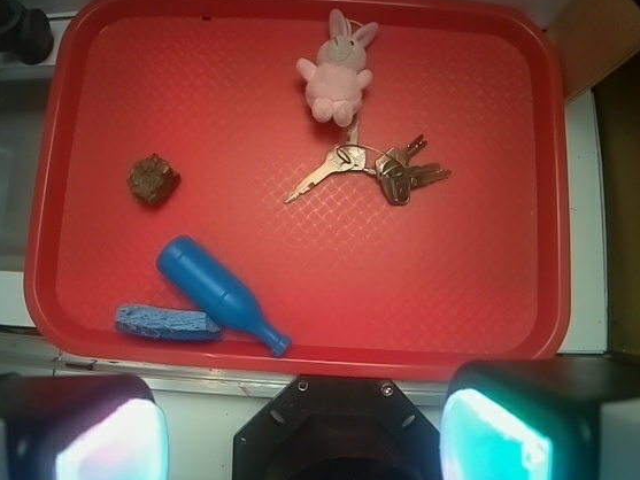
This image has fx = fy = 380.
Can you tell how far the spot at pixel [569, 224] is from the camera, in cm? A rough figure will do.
31 centimetres or so.
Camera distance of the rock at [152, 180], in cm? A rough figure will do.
Close to 27 centimetres.
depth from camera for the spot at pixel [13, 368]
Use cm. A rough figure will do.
It's 27 centimetres away.
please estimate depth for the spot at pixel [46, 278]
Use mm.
About 277 millimetres from the camera.
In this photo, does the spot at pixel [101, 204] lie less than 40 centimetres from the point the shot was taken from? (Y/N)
Y
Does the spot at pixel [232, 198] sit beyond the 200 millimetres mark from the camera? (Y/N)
Y
